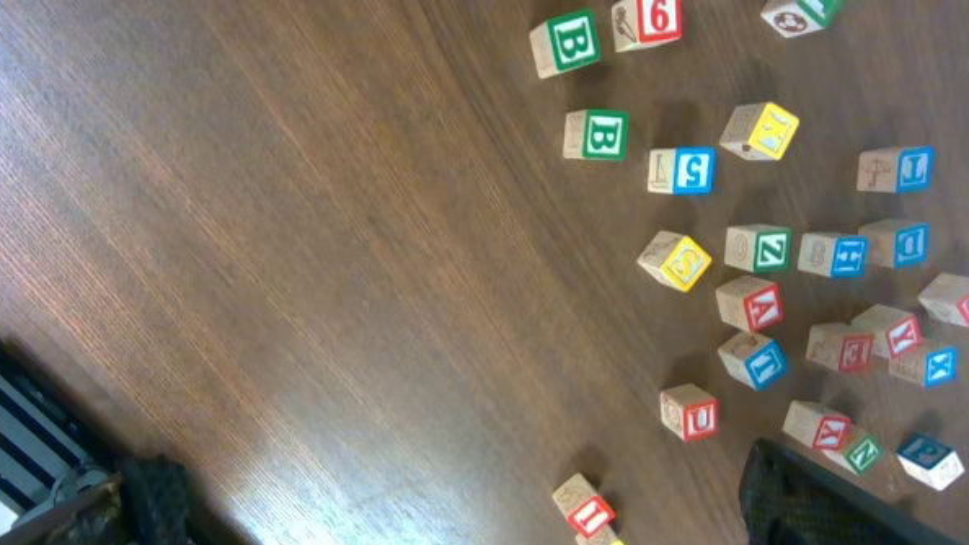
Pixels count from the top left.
Prompt: how far should the hand go to the side and up or down to be in front of the cube at 764,124
Measure in cm. Roughly is fine. Return JSON. Positive means left and up.
Response: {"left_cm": -22, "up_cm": 2}

Prompt: What is the distance between the camera and the cube at 764,124, in cm? Roughly is fine. Return JSON.
Response: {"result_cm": 36}

